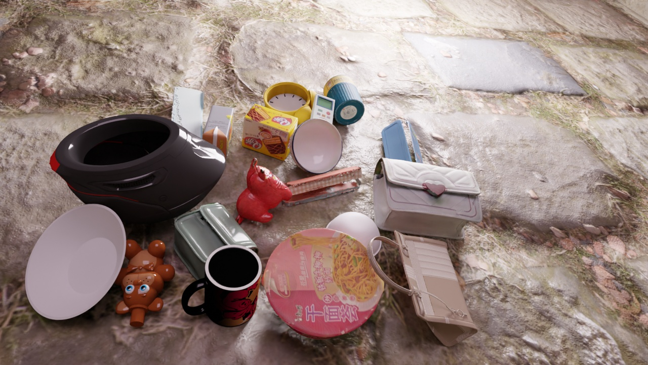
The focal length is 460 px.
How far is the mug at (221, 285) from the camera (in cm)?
69.8
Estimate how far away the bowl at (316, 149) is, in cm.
100.3
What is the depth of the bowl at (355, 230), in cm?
87.6
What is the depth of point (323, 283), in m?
0.692
